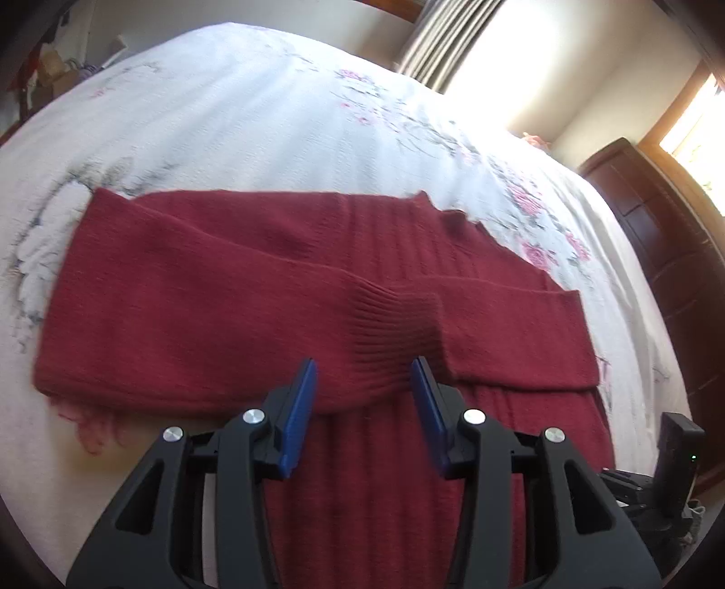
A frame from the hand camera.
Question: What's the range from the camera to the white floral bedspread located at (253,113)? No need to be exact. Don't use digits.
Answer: Three hundred twenty-four millimetres.

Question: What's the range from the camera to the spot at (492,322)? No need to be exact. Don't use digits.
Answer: Two hundred fifty millimetres.

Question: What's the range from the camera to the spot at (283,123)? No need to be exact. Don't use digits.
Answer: Three hundred forty-two millimetres.

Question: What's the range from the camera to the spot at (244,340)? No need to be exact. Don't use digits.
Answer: One hundred forty-three millimetres.

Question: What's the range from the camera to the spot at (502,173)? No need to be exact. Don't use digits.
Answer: Six hundred twenty-nine millimetres.

